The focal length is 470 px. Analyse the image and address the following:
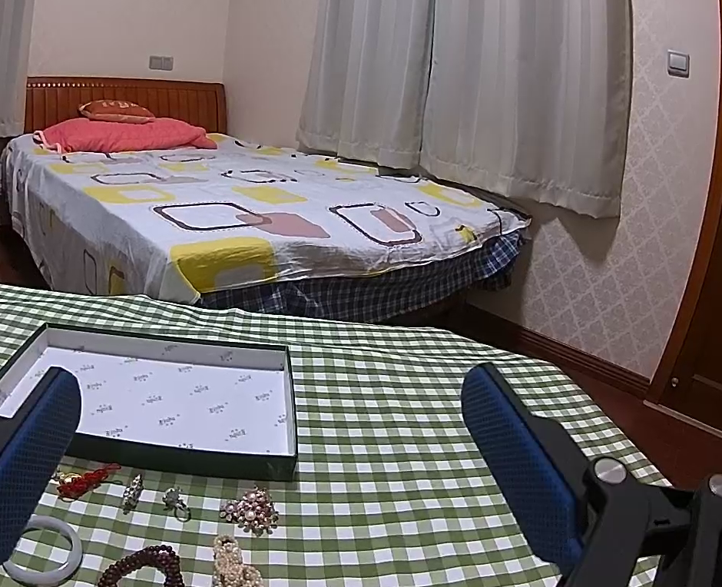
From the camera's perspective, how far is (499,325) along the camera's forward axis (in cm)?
199.9

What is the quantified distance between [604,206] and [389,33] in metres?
1.230

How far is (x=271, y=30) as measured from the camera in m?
2.591

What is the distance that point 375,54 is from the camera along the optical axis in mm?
2039

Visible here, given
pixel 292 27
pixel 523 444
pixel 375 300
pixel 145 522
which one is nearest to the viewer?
pixel 523 444

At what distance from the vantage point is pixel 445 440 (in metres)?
0.528

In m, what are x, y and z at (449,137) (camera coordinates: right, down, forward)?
(0.399, -0.651, 1.929)

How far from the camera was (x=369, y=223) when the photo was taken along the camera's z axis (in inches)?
51.48

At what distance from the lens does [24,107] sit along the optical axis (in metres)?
1.960

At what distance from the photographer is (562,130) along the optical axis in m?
1.602

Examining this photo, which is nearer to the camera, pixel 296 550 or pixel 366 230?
pixel 296 550

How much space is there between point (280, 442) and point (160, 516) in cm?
15.8

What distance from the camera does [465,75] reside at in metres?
1.792

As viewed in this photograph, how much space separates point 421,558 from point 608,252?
1.617 meters

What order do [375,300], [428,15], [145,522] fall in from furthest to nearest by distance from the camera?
[428,15] → [375,300] → [145,522]

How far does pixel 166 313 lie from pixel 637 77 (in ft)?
5.667

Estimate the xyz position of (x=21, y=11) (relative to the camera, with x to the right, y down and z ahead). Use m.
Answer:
(-1.755, -1.498, 1.679)

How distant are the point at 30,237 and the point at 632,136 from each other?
2.386 metres

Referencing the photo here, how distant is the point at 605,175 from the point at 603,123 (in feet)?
0.610

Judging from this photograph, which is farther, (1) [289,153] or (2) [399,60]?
(1) [289,153]

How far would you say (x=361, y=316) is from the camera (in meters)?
1.209

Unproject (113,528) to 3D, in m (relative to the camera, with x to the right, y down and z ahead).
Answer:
(-0.194, 0.205, 0.320)

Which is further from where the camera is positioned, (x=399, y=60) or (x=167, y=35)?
(x=167, y=35)
